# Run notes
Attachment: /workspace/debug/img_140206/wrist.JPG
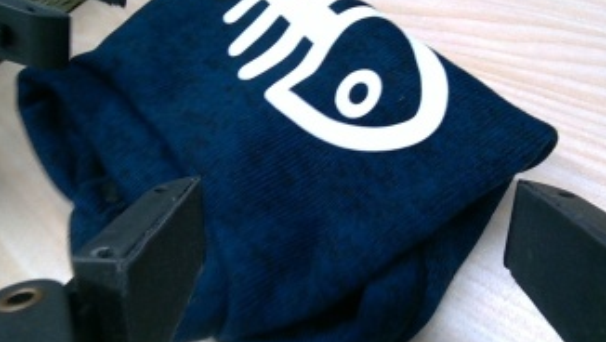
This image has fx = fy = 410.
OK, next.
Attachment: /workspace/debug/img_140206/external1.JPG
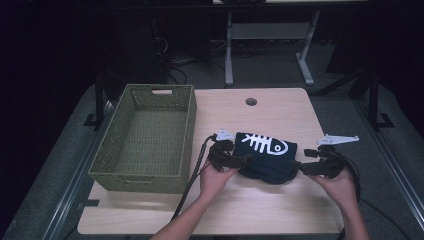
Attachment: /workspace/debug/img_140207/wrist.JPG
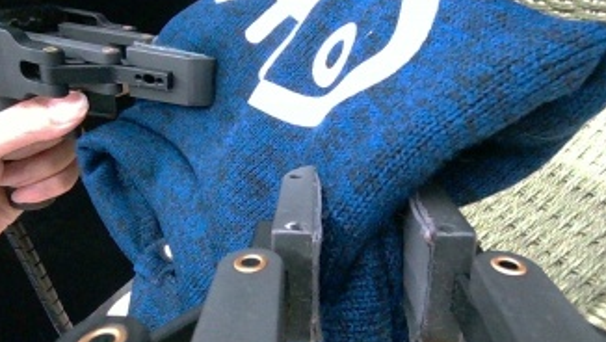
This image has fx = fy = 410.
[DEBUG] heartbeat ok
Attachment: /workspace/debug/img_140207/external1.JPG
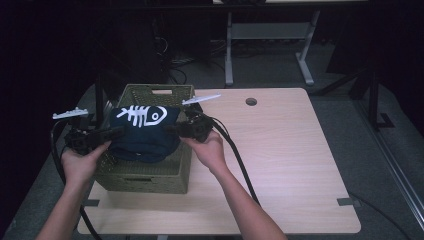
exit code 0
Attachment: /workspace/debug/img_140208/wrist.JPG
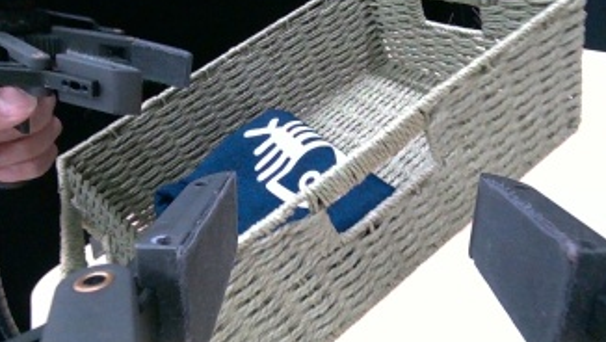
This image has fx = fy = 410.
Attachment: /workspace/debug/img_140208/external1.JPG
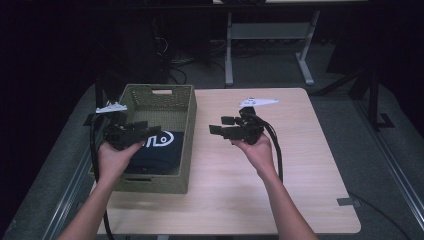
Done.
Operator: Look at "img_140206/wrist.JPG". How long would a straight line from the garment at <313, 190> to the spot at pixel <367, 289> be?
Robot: 0.04 m.
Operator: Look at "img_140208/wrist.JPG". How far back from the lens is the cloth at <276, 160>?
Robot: 0.37 m.
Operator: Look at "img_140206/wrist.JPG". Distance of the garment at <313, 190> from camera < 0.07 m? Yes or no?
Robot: No.
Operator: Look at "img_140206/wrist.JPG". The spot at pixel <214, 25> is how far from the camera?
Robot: 0.21 m.
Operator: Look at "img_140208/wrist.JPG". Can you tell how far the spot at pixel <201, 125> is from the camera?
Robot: 0.44 m.
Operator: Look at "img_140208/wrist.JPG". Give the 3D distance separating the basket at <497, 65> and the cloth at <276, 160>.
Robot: 0.20 m.
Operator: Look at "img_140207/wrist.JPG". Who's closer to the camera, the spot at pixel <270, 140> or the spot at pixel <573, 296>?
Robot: The spot at pixel <270, 140>.
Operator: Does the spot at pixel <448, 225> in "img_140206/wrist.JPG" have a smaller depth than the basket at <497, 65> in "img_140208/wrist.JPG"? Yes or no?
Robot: Yes.
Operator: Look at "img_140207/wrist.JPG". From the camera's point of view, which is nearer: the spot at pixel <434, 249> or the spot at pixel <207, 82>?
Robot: The spot at pixel <434, 249>.
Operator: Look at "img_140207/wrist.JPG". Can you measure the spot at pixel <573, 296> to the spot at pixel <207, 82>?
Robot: 0.24 m.
